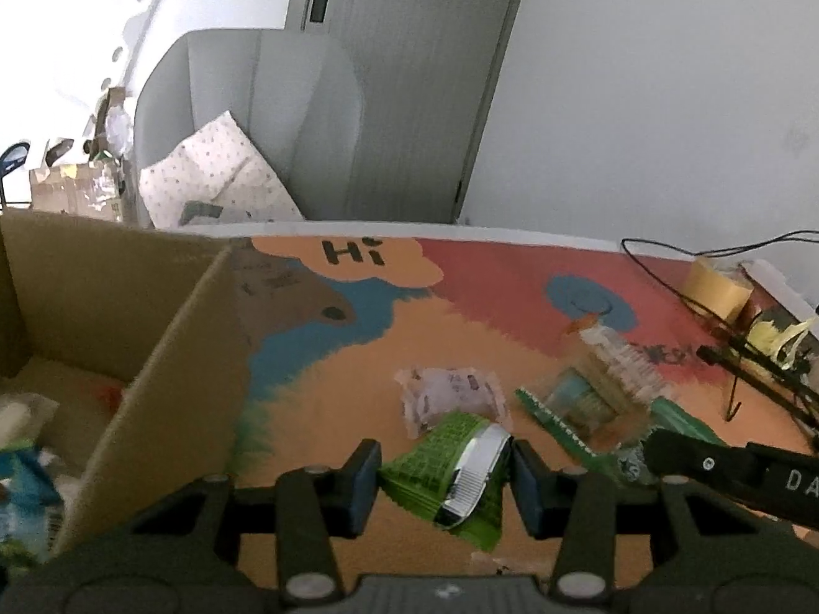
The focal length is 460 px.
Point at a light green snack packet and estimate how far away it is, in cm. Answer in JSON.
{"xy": [439, 472], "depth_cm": 13.0}
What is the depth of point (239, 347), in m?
0.20
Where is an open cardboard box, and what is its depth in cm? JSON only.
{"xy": [110, 323], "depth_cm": 19.0}
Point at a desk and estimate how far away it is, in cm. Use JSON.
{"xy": [340, 385], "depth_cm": 27.1}
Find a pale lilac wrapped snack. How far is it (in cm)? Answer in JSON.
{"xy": [452, 391], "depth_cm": 25.1}
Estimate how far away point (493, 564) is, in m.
0.19
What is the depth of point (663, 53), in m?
0.92
